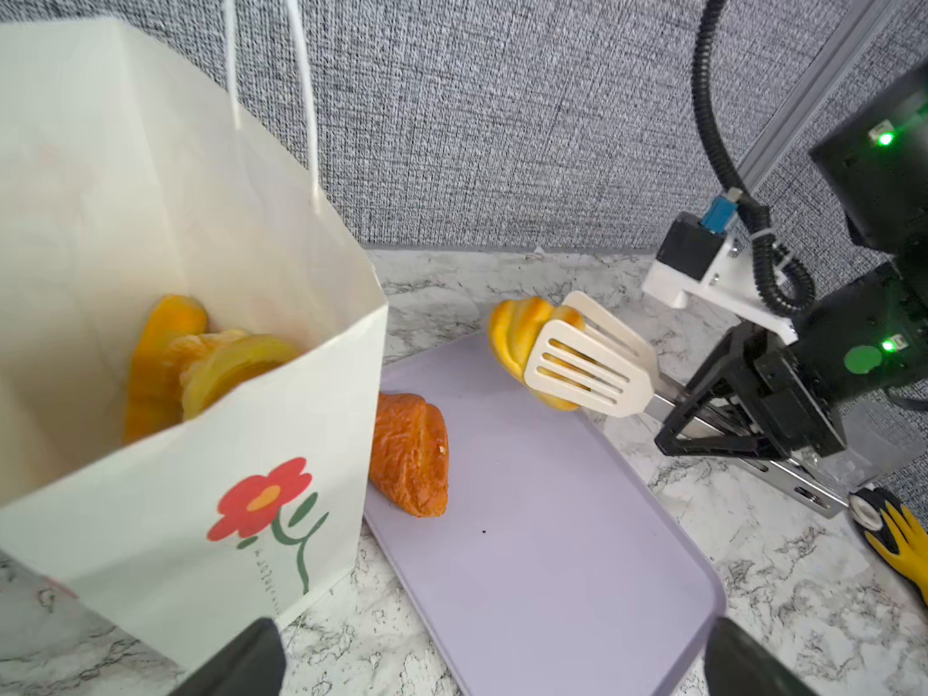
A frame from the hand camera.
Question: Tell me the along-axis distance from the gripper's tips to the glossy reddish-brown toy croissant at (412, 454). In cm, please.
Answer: About 25.3 cm

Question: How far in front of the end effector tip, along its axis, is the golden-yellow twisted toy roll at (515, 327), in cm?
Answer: About 24.0 cm

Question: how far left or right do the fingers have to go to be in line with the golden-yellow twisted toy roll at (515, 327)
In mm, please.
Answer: Right: 23 mm

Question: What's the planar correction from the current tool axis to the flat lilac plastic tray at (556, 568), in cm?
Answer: Right: 6.4 cm / down: 22.3 cm

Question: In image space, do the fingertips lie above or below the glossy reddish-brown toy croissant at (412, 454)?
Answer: Below

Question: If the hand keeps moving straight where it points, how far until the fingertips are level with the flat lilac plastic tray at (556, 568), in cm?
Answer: About 22.6 cm

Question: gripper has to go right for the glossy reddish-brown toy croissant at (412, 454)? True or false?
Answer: False

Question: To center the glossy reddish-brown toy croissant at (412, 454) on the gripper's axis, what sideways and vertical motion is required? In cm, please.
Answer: Left: 6.3 cm / down: 12.3 cm

